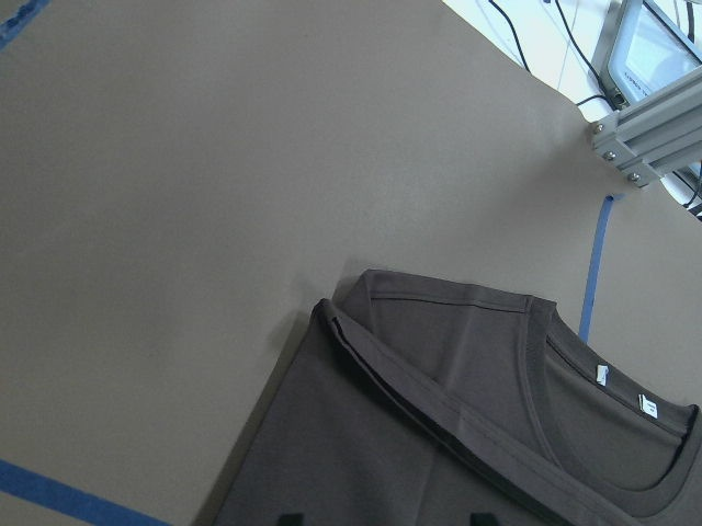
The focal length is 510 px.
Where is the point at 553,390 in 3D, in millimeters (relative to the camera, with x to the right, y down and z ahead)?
(138, 85, 349)

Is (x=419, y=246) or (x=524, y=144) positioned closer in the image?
(x=419, y=246)

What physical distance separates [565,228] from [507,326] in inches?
4.25

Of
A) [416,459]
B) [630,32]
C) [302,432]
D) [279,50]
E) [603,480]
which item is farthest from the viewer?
[630,32]

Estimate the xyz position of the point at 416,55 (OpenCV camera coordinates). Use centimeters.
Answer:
(4.7, -15.4, 37.1)

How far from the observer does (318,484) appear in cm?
25.6

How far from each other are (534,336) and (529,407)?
0.159 feet

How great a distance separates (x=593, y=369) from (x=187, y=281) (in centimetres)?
29.3

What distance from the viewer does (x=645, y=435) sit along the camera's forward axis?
1.248 feet

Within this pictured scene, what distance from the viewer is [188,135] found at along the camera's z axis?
27.3 centimetres

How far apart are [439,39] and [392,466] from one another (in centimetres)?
30.5

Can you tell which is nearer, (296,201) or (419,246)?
(296,201)

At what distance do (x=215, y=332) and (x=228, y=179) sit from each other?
0.276 feet

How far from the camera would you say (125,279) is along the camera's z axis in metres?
0.240

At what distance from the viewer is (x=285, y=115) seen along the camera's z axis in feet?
1.001

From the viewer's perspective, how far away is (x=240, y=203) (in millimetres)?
277

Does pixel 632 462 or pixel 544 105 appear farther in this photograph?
pixel 544 105

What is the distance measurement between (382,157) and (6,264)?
21.5 cm

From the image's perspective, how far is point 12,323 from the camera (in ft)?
0.703

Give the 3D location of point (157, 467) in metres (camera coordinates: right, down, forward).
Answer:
(-0.086, 0.089, 0.226)

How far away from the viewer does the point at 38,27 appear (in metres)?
0.251

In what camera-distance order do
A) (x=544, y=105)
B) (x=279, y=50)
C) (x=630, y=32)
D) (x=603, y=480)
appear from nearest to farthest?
(x=279, y=50) → (x=603, y=480) → (x=544, y=105) → (x=630, y=32)

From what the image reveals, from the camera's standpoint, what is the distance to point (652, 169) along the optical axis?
0.430 m
